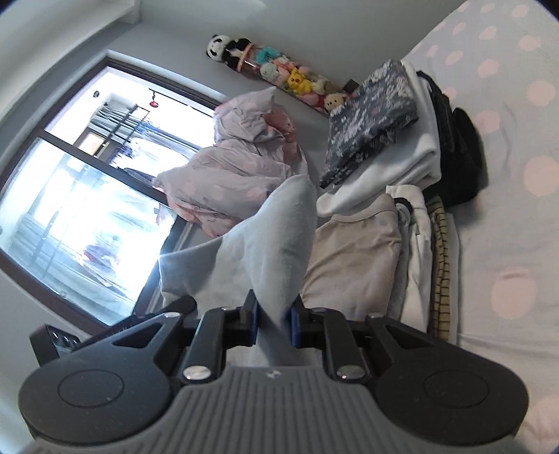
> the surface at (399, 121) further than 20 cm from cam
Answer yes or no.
Yes.
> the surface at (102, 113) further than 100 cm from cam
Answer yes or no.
Yes.
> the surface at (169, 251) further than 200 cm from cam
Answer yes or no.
No.
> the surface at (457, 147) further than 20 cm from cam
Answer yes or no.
Yes.
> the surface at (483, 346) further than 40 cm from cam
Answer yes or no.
No.
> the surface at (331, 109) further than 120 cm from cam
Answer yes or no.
Yes.
